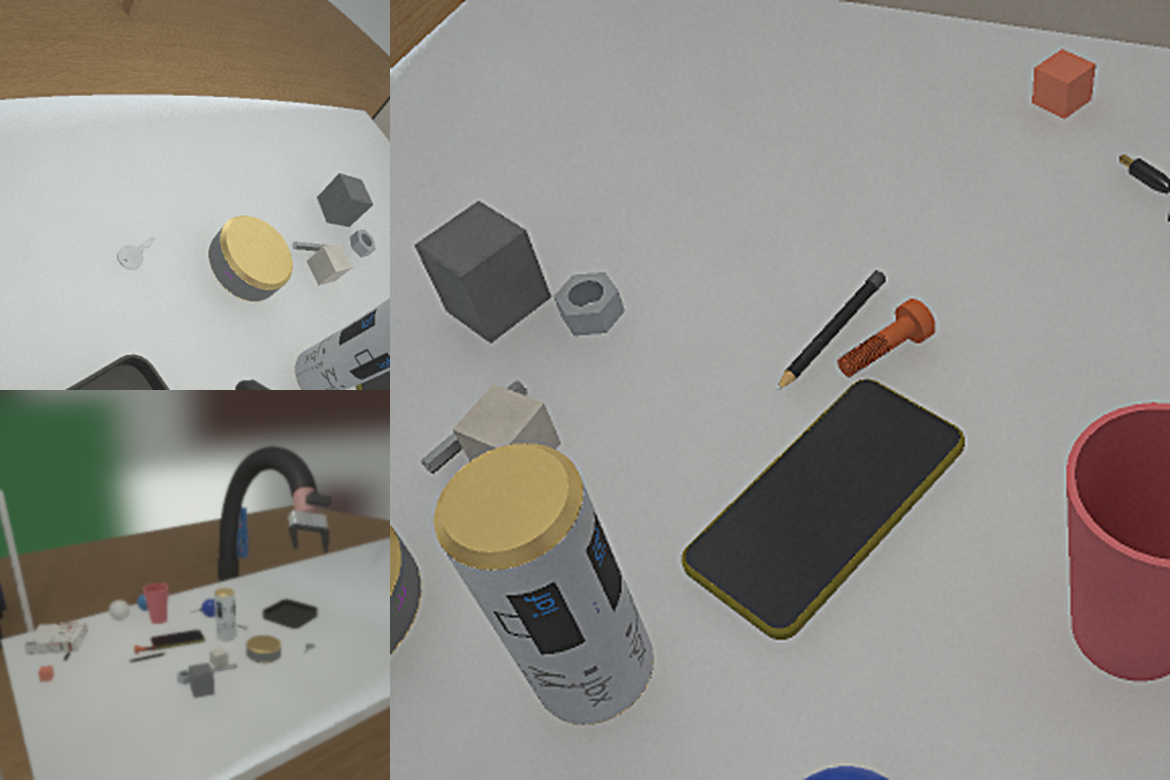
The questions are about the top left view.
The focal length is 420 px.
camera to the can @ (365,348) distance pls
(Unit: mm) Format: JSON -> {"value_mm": 305}
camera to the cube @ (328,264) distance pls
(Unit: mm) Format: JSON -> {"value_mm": 452}
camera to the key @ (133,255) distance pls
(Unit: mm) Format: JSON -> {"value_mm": 378}
